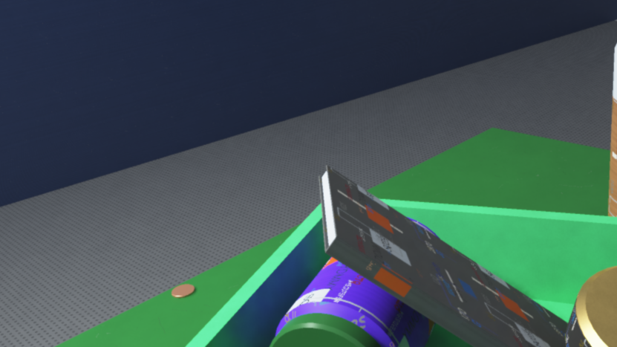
The depth of the book near column 433, row 276 is 0.399 metres.
In this image, the coin near column 183, row 290 is behind the point at column 606, row 318 by roughly 0.271 metres.
The coin near column 183, row 290 lies at a distance from the point at column 186, row 188 of about 2.305 metres.
The point at column 370, row 268 sits 0.353 metres from the camera.
The point at column 26, row 342 lies at roughly 2.025 metres from the camera.
In camera coordinates, the point at column 526, row 230 has a depth of 0.557 metres.
In this image, the depth of the point at column 186, row 188 is roughly 2.931 metres.
The camera is separated from the point at column 478, row 345 by 0.364 metres.
